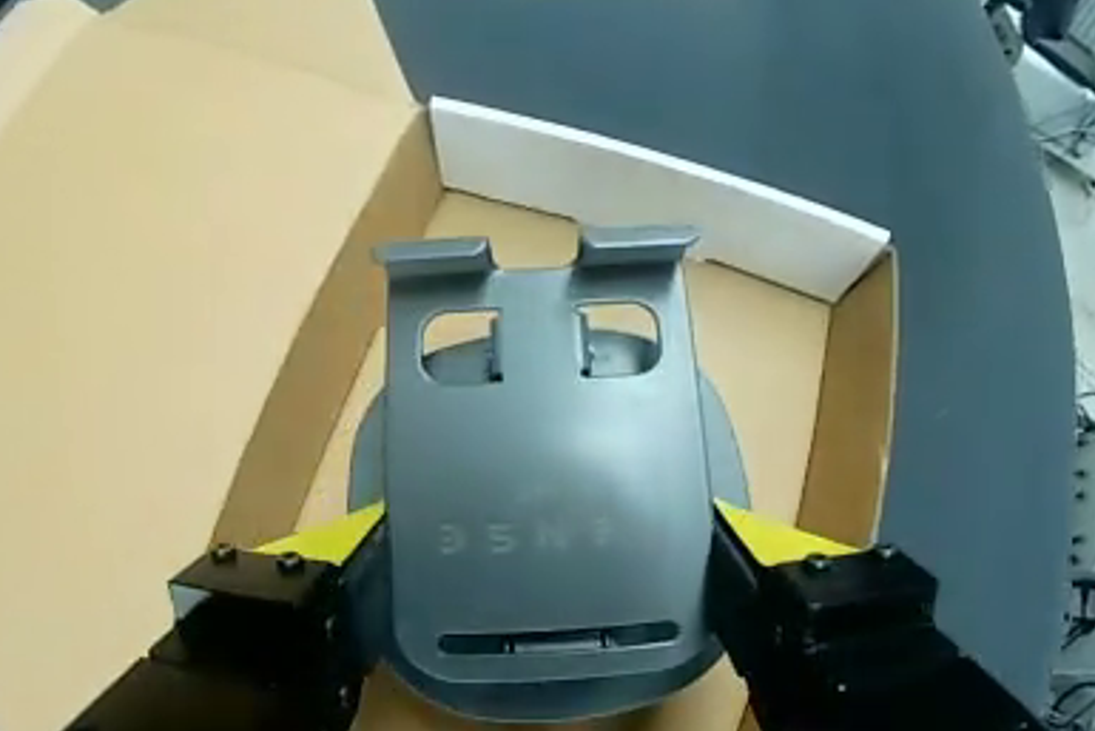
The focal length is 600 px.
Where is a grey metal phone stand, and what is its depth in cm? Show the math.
Location: (541, 484)
Edges: (382, 481), (709, 470)
Size in the image = sqrt((709 - 382)^2 + (481 - 470)^2) = 327 px
Physical size ≈ 6.2 cm
Distance from the camera = focal length * physical size / size in the image = 600 * 6.2 / 327 = 11.4 cm
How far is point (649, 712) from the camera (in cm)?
13.6
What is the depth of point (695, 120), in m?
0.224
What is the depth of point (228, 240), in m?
0.138
